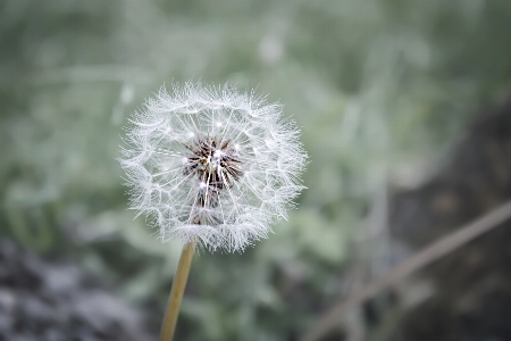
depth at the brown center of seed head (metres) = 0.195
depth at the dandelion seed (metres) = 0.195
depth at the surface at column 18, row 288 (metres) = 0.248
depth at the surface at column 156, row 158 (metres) = 0.213
depth at the surface at column 135, row 185 (metres) = 0.201
depth at the surface at column 156, row 196 (metres) = 0.206
